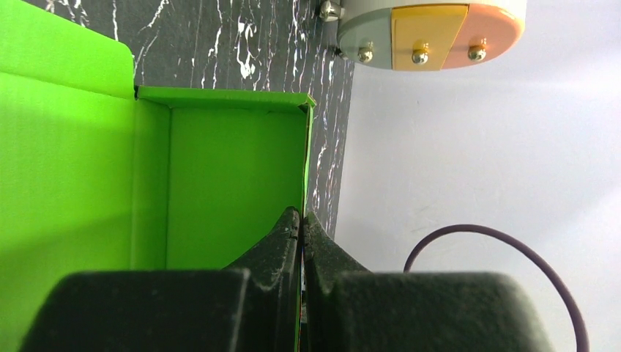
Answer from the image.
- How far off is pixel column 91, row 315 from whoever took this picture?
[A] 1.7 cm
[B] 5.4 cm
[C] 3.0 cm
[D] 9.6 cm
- C
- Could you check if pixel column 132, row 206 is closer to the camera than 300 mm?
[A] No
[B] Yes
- B
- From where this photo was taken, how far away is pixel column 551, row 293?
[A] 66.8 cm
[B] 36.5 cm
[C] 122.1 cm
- A
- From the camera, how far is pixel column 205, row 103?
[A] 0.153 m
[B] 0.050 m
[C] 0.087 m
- A
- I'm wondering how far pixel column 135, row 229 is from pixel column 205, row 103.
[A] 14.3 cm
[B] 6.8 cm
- B
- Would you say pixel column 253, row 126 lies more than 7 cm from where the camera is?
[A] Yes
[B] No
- A
